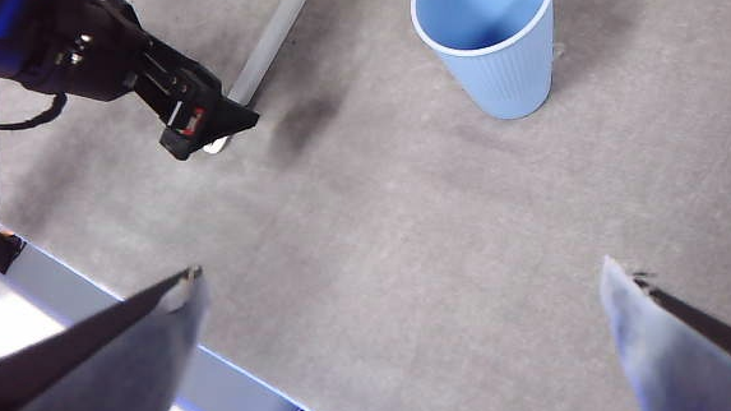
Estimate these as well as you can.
the cup from fingertips, gripper axes (m) = right by 0.056; up by 0.021; forward by 0.295
the brush vertical offset from gripper line, tool frame (m) = up by 0.008
required lateral move for the brush = left
the brush forward offset from the fingertips along the approach axis (m) = 0.402
